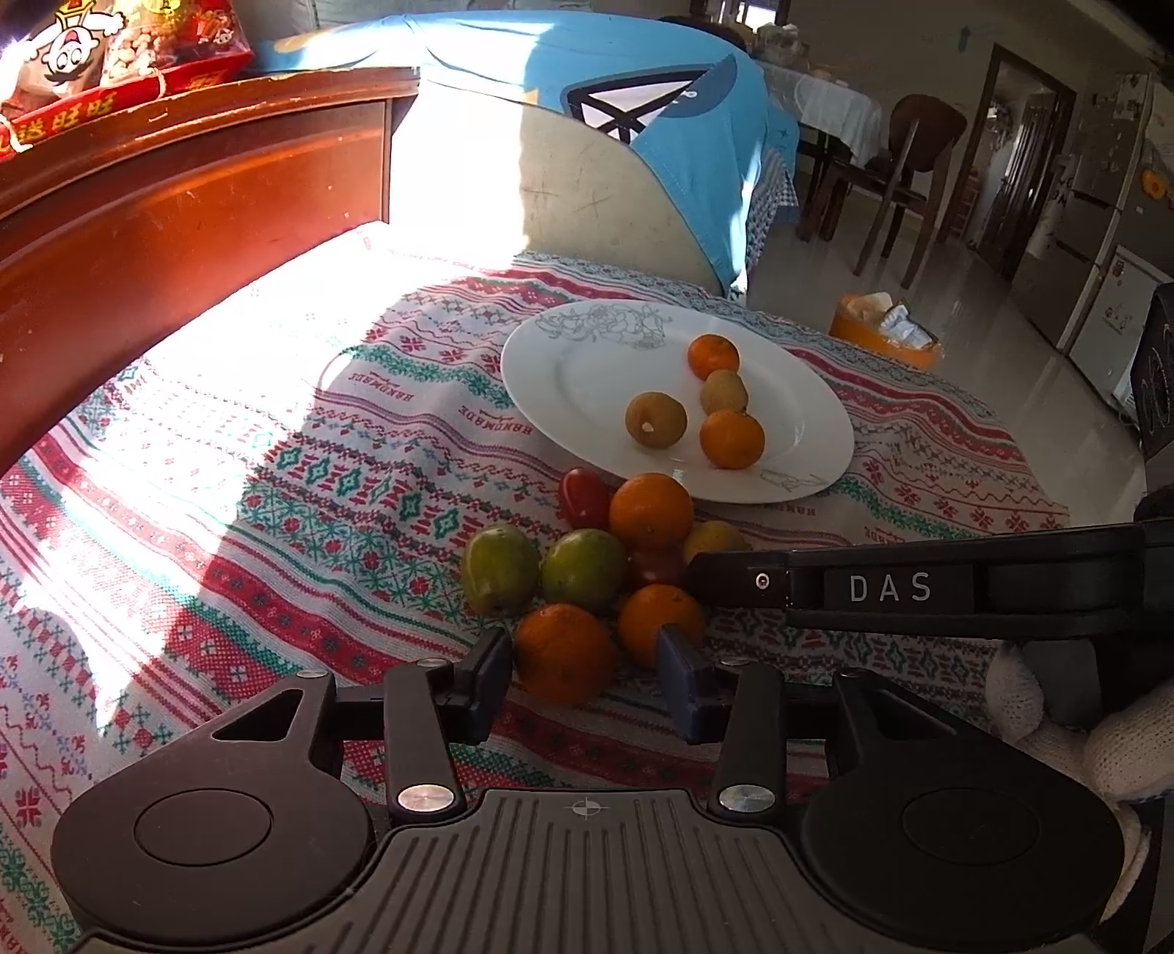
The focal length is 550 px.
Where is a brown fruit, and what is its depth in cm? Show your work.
Location: (654, 419)
Endpoints: (625, 420), (687, 420)
Size in the image = 687 - 625 = 62 px
True size ~ 2.9 cm
Depth = focal length * true size / size in the image = 550 * 2.9 / 62 = 25.7 cm
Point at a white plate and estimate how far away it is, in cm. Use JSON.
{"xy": [577, 362], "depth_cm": 31.1}
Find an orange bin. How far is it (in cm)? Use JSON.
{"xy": [853, 326], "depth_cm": 73.4}
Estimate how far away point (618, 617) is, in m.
0.189
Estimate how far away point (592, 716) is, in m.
0.166
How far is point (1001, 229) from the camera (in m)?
3.285
